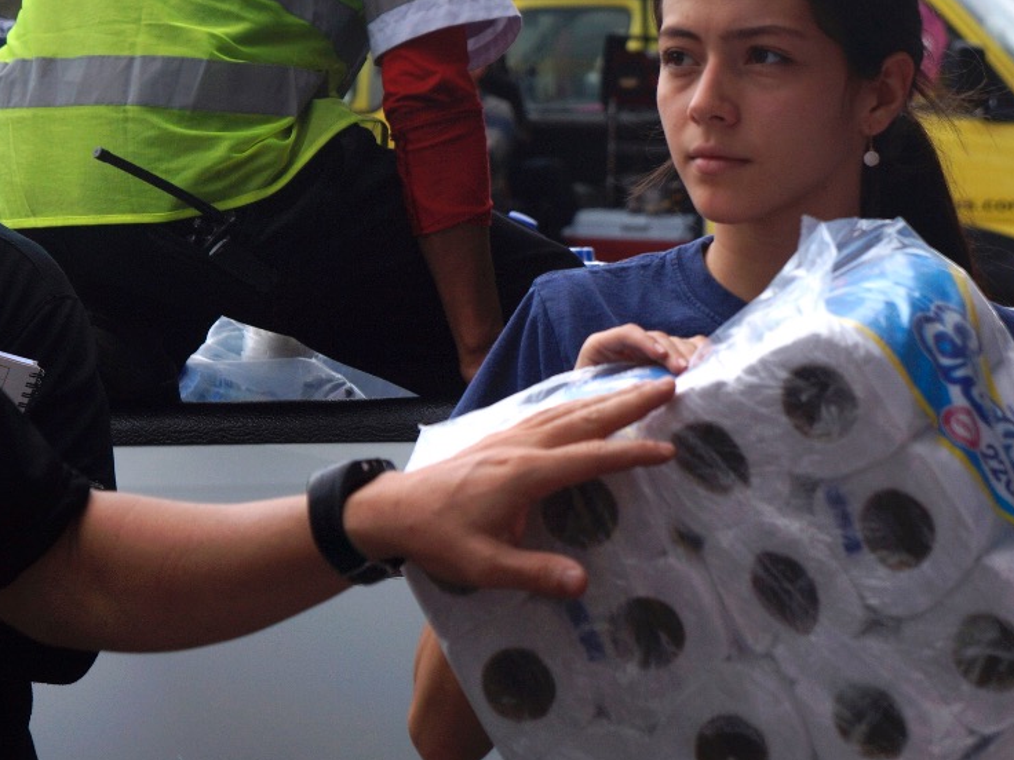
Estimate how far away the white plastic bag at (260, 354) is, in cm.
319.7
